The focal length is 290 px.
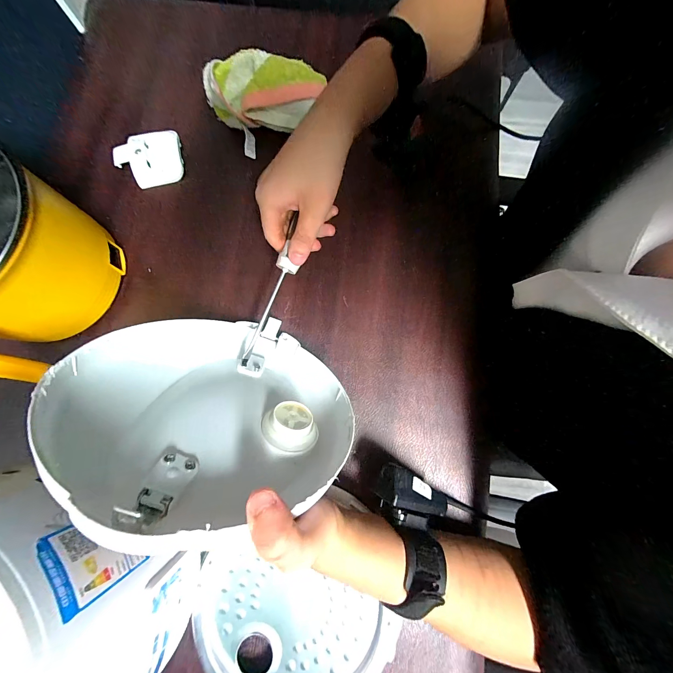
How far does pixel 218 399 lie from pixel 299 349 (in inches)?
3.82

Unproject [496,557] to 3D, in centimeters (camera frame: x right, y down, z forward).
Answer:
(13.7, 19.0, 24.8)

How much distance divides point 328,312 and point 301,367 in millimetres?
77

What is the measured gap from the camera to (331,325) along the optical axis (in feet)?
1.107

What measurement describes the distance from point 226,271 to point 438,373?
279 millimetres

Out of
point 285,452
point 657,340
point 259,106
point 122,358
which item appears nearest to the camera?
point 657,340

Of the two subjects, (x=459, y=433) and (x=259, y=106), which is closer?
(x=459, y=433)

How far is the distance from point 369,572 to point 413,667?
0.171m

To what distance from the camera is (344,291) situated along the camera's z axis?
1.131ft

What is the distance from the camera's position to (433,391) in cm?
32.2

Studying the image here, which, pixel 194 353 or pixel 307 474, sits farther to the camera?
pixel 194 353

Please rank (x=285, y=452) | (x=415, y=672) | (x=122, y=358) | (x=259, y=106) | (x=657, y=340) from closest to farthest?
1. (x=657, y=340)
2. (x=285, y=452)
3. (x=122, y=358)
4. (x=415, y=672)
5. (x=259, y=106)

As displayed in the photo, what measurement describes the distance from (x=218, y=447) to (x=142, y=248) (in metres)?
0.298

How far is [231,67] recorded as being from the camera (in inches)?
13.96

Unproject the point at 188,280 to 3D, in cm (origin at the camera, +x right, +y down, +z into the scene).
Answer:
(-18.2, -6.9, 35.5)

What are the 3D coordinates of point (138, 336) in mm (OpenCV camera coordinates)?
(-172, 0, 250)

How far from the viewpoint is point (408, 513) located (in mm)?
245

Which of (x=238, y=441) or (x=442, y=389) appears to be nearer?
(x=238, y=441)

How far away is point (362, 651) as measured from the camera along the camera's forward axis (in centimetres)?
26.3

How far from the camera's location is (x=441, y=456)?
310 mm

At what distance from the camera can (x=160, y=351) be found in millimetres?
260

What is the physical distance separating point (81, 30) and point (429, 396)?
725 mm

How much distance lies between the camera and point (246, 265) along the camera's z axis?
355mm
